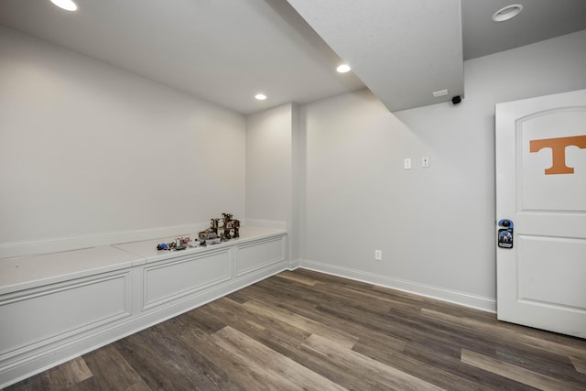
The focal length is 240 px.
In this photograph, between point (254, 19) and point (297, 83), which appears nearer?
point (254, 19)

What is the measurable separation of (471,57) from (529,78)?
0.52 m

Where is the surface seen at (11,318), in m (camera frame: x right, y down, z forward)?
(-1.71, 0.75, 1.45)

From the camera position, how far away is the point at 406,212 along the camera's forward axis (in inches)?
109

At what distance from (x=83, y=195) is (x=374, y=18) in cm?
291

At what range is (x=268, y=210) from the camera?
3.76m

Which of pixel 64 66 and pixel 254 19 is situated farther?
pixel 64 66

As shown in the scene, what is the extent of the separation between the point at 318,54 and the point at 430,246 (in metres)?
2.32

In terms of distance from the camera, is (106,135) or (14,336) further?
(106,135)

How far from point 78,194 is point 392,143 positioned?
338cm

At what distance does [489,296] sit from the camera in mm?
2293

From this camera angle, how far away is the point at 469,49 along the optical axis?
7.29ft

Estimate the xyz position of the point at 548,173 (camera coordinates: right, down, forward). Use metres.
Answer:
(2.10, -0.18, 1.96)

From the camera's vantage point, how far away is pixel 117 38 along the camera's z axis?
2117 mm

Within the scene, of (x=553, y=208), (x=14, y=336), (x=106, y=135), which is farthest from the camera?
(x=106, y=135)

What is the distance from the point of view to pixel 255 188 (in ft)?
12.9

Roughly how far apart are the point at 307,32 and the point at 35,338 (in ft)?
9.62

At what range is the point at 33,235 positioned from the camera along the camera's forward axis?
2098mm

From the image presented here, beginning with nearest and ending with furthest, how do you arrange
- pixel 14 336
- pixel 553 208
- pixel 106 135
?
pixel 14 336
pixel 553 208
pixel 106 135

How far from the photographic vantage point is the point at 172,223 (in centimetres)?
306

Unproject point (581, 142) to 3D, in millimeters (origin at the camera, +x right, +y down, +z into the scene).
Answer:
(2238, -411, 1850)

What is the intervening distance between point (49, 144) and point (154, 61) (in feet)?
4.08

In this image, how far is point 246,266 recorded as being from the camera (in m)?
2.97
